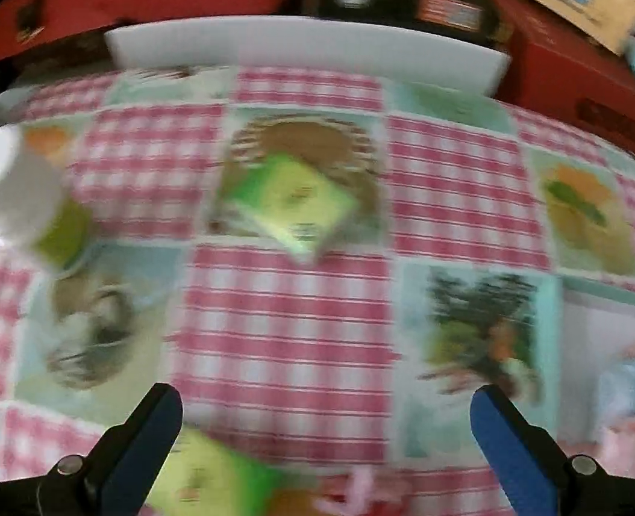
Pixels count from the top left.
- Would you say the point at (x=443, y=452) is behind the point at (x=59, y=44), depth-wise, from the camera's view?
- No.
- Need depth of the point at (x=400, y=93) from the camera. (Unit: cm)
- Approx. 28.4 cm.
- How far away from the viewer does the point at (x=582, y=306) sit, in cm?
- Approx. 20.8 cm.
- 60 cm: is the point at (x=633, y=260) farther than that from the camera?
- No.
- distance camera the point at (x=393, y=15)
(Unit: cm)
- Approx. 28.1 cm.
- the depth at the point at (x=112, y=19), in cm?
- Approx. 28.9 cm.
- Any idea how far the point at (x=400, y=93) is from the point at (x=59, y=44), in cm?
- Approx. 50.3 cm.
